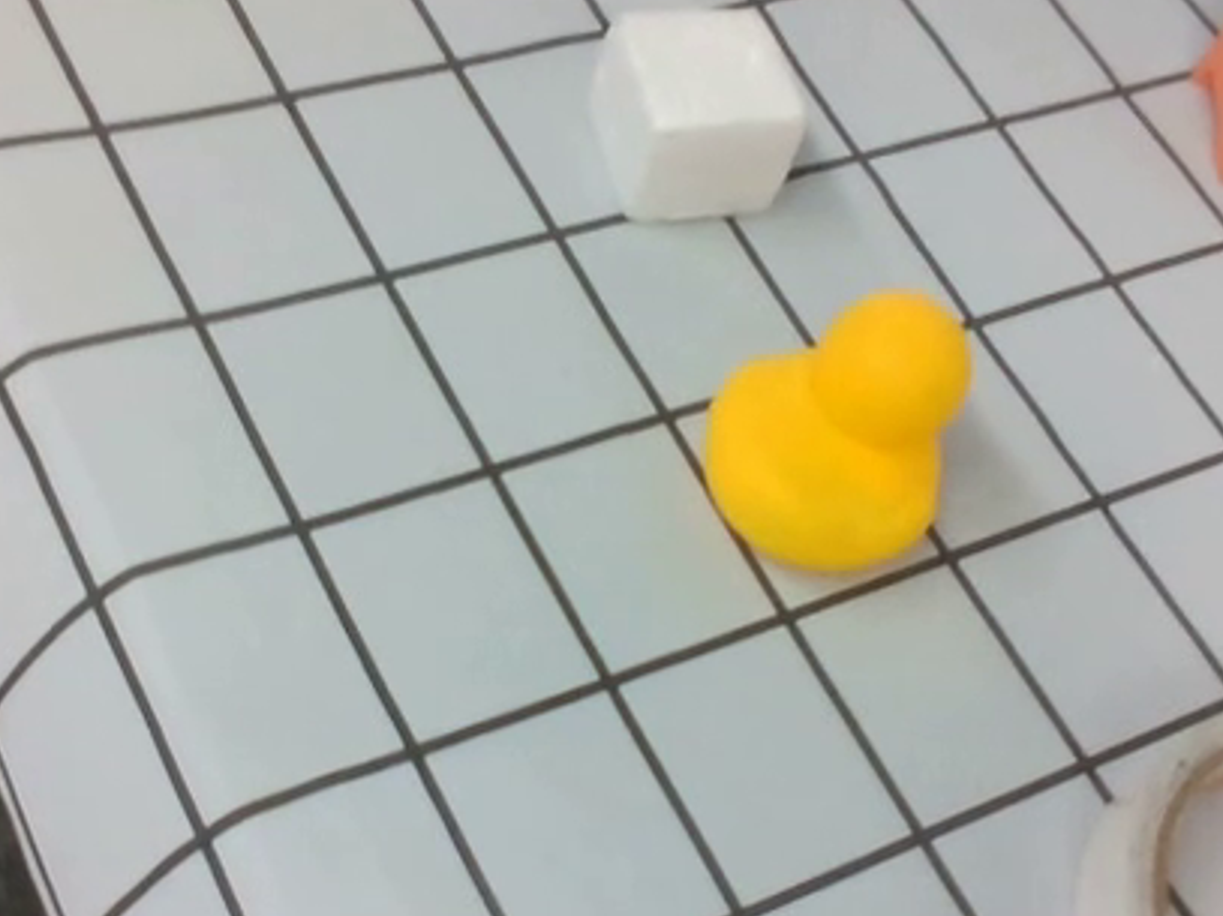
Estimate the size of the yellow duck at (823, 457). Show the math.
Real size ≈ 5.3 cm
Opposite edges: (796, 563), (865, 298)
Size in pixels = sqrt((865 - 796)^2 + (563 - 298)^2) = 274 px
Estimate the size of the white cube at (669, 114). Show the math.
Real size ≈ 4.6 cm
Opposite edges: (596, 117), (803, 111)
Size in pixels = sqrt((803 - 596)^2 + (117 - 111)^2) = 207 px
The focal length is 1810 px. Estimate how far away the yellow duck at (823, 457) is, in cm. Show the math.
Depth = focal length * real size / size in pixels = 1810 * 5.3 / 274 = 35.0 cm
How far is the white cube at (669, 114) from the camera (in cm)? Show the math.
Depth = focal length * real size / size in pixels = 1810 * 4.6 / 207 = 40.2 cm
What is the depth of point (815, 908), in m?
0.332
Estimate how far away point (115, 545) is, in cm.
33.8
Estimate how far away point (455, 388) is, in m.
0.373
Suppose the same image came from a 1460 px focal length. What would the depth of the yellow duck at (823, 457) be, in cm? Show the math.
Depth = focal length * real size / size in pixels = 1460 * 5.3 / 274 = 28.2 cm
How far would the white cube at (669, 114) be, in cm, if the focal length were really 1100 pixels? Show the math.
Depth = focal length * real size / size in pixels = 1100 * 4.6 / 207 = 24.4 cm
